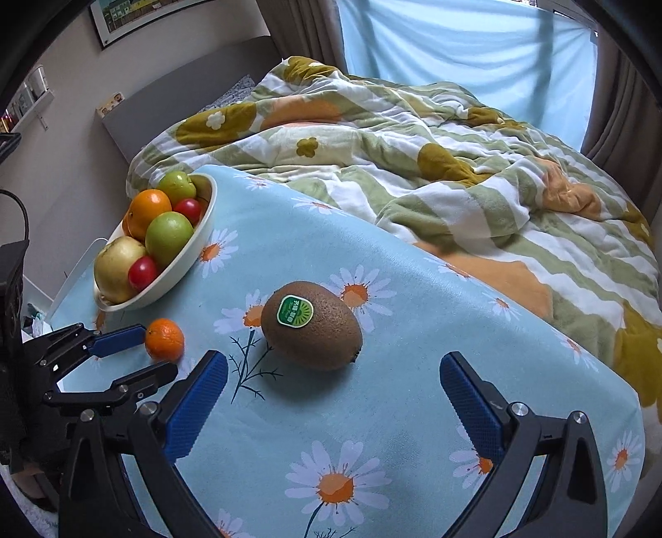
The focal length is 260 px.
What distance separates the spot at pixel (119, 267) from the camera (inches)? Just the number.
7

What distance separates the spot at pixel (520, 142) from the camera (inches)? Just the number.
20

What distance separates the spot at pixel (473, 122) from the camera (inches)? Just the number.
25

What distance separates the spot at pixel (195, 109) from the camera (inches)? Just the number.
37

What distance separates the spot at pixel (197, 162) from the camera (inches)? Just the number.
28

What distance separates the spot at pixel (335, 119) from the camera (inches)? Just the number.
27

